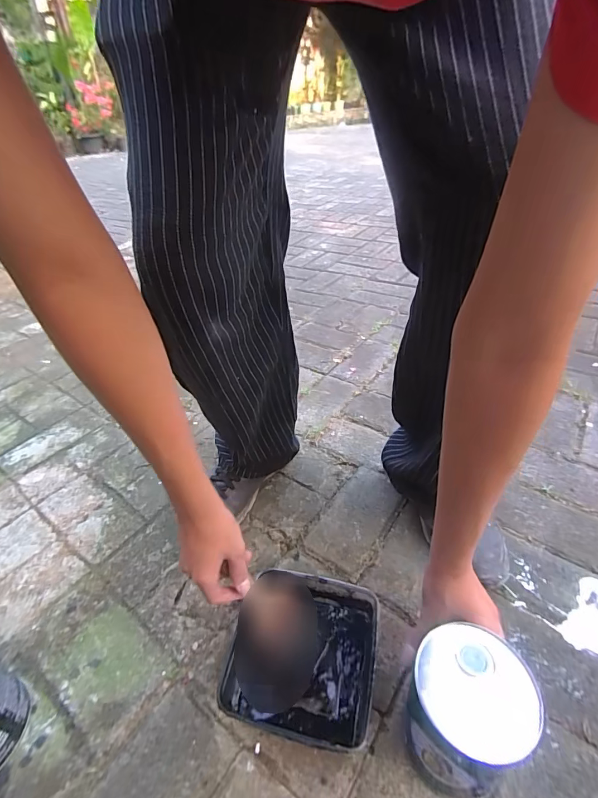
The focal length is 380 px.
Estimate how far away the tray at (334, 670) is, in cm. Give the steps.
Edges: (330, 578), (285, 738)
Physical span: about 19.7 cm
Span in the image = sqrt((330 - 285)^2 + (738 - 578)^2) = 166 px
Depth = focal length * physical span / span in the image = 380 * 19.7 / 166 = 45.1 cm
